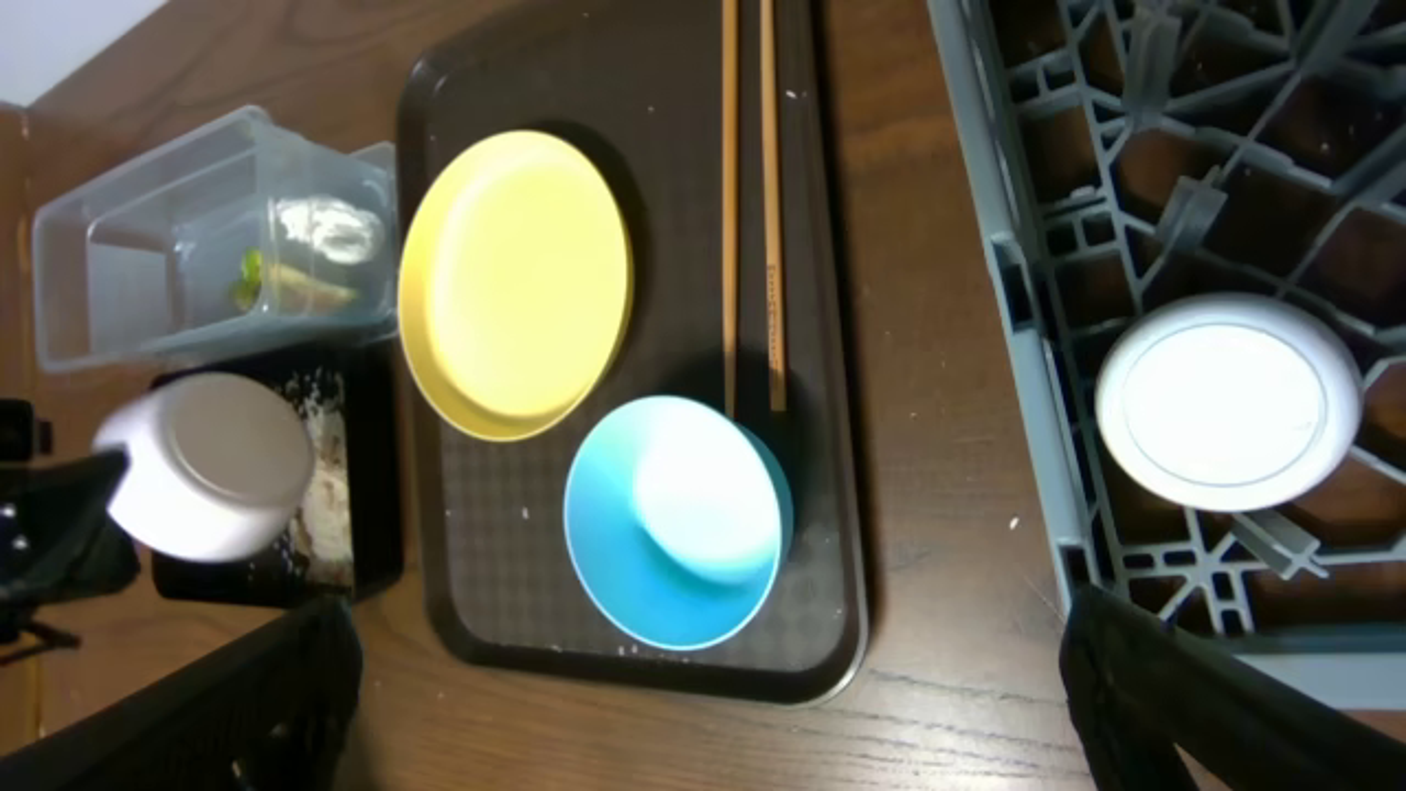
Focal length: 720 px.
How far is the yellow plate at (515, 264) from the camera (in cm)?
43.1
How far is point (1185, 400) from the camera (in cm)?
19.1
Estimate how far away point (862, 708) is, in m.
0.336
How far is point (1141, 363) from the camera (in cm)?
19.5
